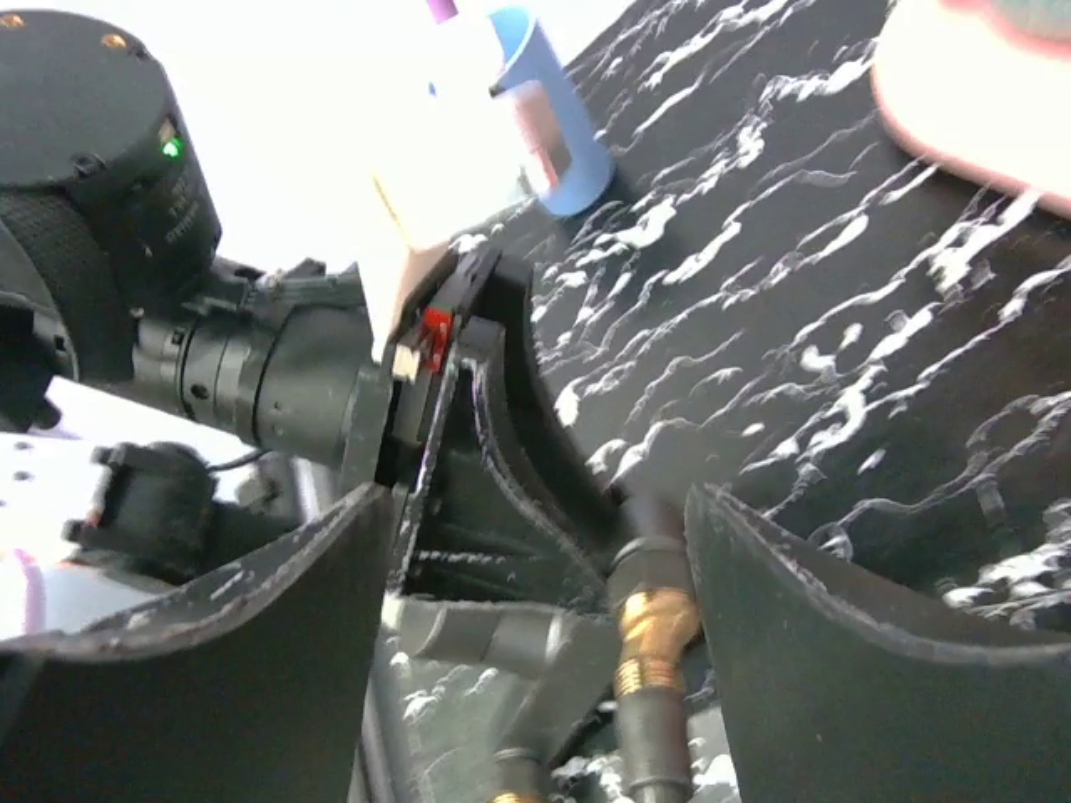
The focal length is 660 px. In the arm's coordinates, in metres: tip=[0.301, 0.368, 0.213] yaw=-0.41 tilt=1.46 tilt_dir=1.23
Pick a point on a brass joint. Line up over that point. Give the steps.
Brass joint: at (660, 626)
Going straight down, the gripper lands at: (663, 583)
Gap right in the picture ≈ -0.003 m
Gap up in the picture ≈ -0.012 m
Picture right, in the arm's axes = (cos(yaw), sin(yaw)) = (cos(-0.41), sin(-0.41)) = (0.917, -0.399)
Picture up, in the arm's axes = (-sin(yaw), cos(yaw)) = (0.399, 0.917)
Move = gap right × picture right + gap up × picture up = -0.003 × (0.917, -0.399) + (-0.012) × (0.399, 0.917) = (-0.008, -0.010) m
Goal = tip + move = (0.301, 0.368) + (-0.008, -0.010) = (0.293, 0.358) m
Length of the move = √((-0.008)² + (-0.010)²) = 0.013 m
Lined up already (within 0.02 m)? 0.013 < 0.02, so yes
